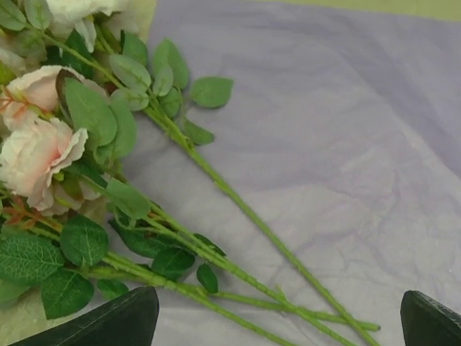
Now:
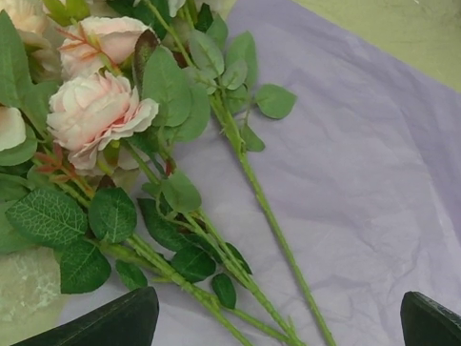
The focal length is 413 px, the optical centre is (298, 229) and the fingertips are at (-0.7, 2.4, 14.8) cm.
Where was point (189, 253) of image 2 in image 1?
[166, 254]
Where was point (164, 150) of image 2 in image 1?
[107, 168]
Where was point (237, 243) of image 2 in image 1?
[211, 232]
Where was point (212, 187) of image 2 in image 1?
[176, 189]
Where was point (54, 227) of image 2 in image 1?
[34, 266]
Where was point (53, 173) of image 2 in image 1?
[21, 220]
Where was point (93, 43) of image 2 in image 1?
[19, 98]
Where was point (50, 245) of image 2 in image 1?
[36, 283]
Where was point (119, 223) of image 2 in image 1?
[91, 246]
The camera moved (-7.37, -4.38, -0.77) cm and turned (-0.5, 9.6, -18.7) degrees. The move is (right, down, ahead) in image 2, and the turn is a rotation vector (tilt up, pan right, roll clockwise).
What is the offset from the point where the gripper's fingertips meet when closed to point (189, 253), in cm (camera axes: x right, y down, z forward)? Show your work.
Match in image 1: (166, 254)
Lens distortion: small
Without the rotation = (166, 254) rotated by (0.5, -9.6, 18.7) degrees = (85, 194)
Shift in x = 85 - 189 = -104 px
Pixels from centre = 85 - 298 = -213 px
Depth = (focal length * move right - pixels from centre * move ahead) / shift = (413 * (-7.37) - (-213) * (-0.77)) / (-104) = (-3043.81 - 164.01) / (-104) = -3207.82 / (-104) = 30.8 cm
Right of the camera = (x - centre x) * depth / focal length = (189 - 298) * 30.8 / 413 = -8.1 cm
Down from the camera = (y - centre y) * depth / focal length = (253 - 229) * 30.8 / 413 = 1.8 cm
Offset = (right, down, depth) - fingertips = (-8.1, 1.8, 30.8) - (-0.7, 2.4, 14.8) = (-7.4, -0.6, 16.0) cm
If I closed now, would that point be between the fingertips? no
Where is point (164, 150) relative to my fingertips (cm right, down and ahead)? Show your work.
Match in image 1: (107, 168)
Lens distortion: small
Without the rotation = (107, 168) rotated by (0.5, -9.6, 18.7) degrees = (50, 83)
Shift in x = 50 - 164 = -114 px
Pixels from centre = 50 - 298 = -248 px
Depth = (focal length * move right - pixels from centre * move ahead) / shift = (413 * (-7.37) - (-248) * (-0.77)) / (-114) = (-3043.81 - 190.96) / (-114) = -3234.77 / (-114) = 28.4 cm
Right of the camera = (x - centre x) * depth / focal length = (164 - 298) * 28.4 / 413 = -9.2 cm
Down from the camera = (y - centre y) * depth / focal length = (150 - 229) * 28.4 / 413 = -5.4 cm
Offset = (right, down, depth) - fingertips = (-9.2, -5.4, 28.4) - (-0.7, 2.4, 14.8) = (-8.5, -7.8, 13.6) cm
If I closed now, would that point be between the fingertips? no
